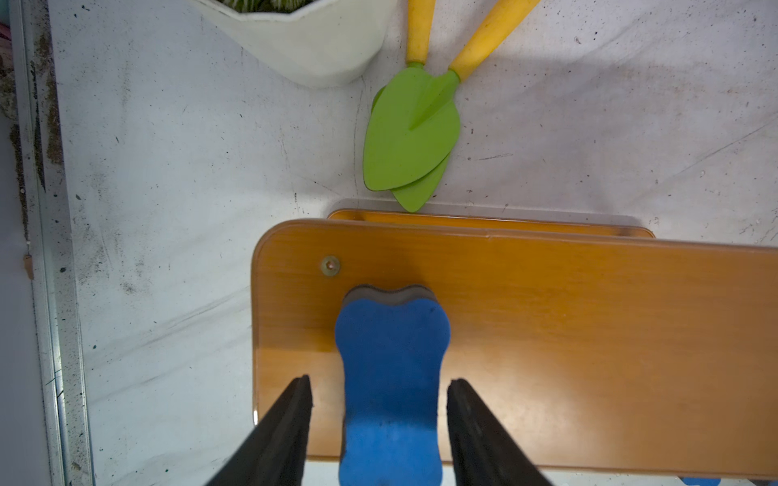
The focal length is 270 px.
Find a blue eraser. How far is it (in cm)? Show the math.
Position in the image: (392, 357)
Edges: (344, 385), (439, 385)
Apparent span = 439 - 344 = 95 px
Real span ≈ 3.1 cm
Depth = focal length * real span / apparent span = 270 * 3.1 / 95 = 8.8 cm
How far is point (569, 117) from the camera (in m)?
0.239
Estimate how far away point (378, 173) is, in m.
0.216
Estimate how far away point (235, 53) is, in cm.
23.0
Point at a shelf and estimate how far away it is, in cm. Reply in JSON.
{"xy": [590, 336], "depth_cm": 11.1}
